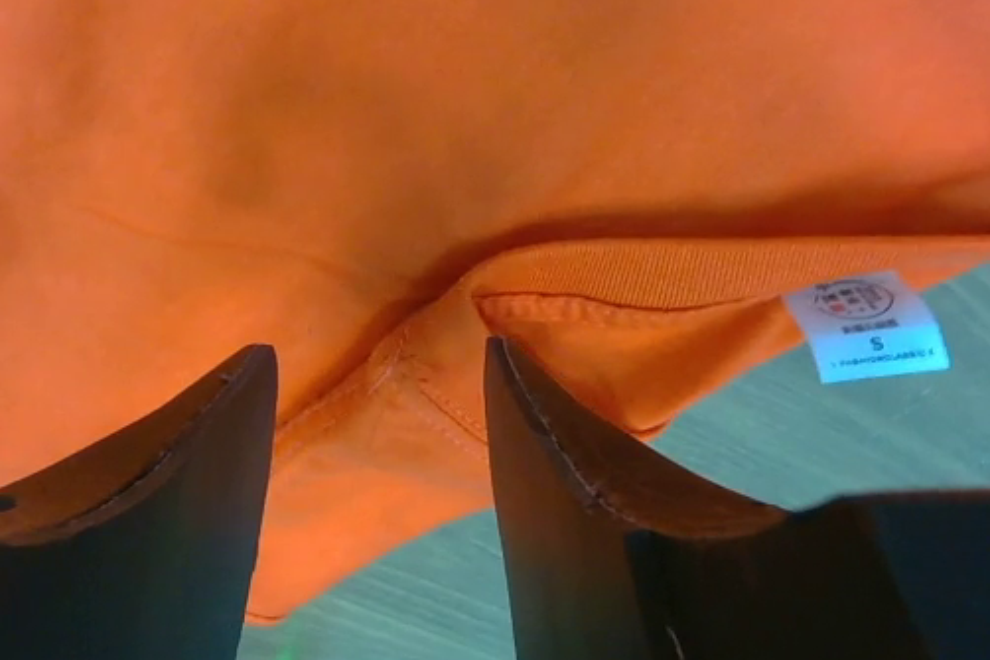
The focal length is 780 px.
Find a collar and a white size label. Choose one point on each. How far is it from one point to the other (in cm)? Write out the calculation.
Collar: at (699, 282), depth ≈ 16.8 cm
White size label: at (866, 322), depth ≈ 17.2 cm
Gap across the image ≈ 4.0 cm
Depth gap = 17.2 − 16.8 = 0.4 cm
Straight-line distance = √(gap across the image² + depth gap²) = √(4.0² + 0.4²) = 4.0 cm
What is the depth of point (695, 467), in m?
0.230
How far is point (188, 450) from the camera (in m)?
0.092
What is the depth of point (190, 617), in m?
0.092
